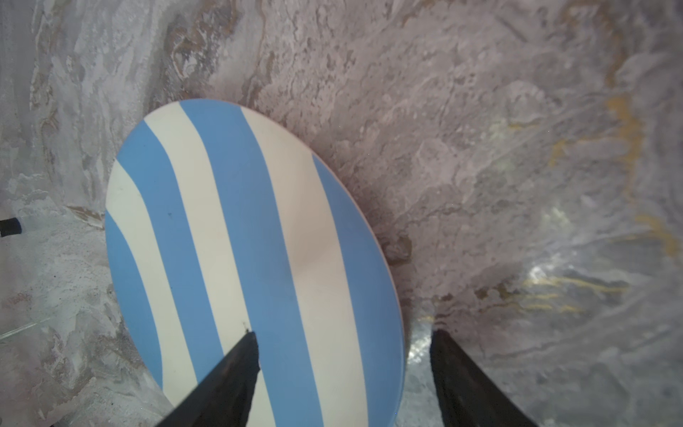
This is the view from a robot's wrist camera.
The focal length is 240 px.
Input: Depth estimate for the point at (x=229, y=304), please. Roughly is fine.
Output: 0.14 metres
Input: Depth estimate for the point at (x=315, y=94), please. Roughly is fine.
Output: 0.10 metres
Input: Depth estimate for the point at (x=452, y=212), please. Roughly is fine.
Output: 0.09 metres
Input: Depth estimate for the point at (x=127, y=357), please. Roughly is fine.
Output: 0.21 metres
